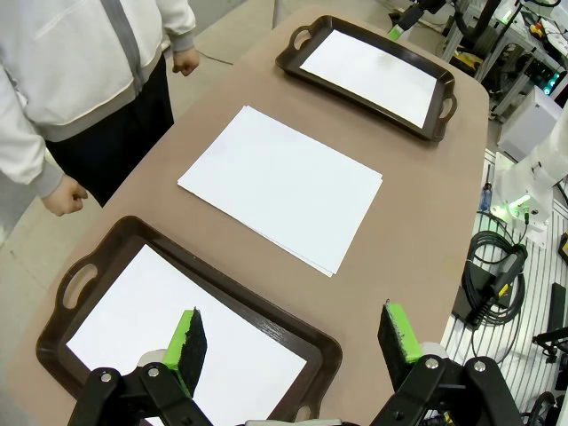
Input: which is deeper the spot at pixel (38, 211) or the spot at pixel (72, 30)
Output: The spot at pixel (38, 211)
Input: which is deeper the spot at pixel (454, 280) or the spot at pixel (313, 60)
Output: The spot at pixel (313, 60)
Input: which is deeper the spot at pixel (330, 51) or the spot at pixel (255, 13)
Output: The spot at pixel (255, 13)
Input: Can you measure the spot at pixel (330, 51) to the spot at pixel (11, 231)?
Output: About 176.5 cm
